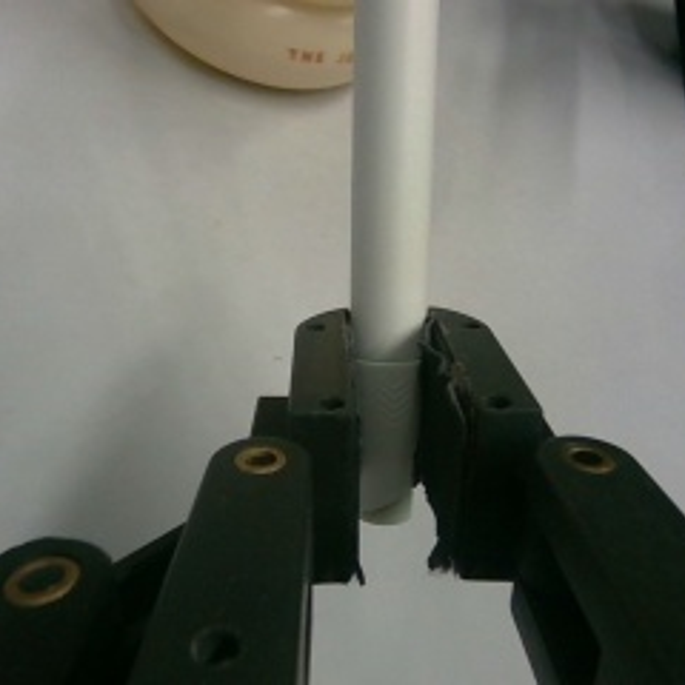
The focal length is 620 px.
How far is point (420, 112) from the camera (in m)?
0.081
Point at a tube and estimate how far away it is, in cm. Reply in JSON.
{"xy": [389, 184], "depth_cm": 8.2}
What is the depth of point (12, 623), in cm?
5.2
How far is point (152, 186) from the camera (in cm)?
17.7
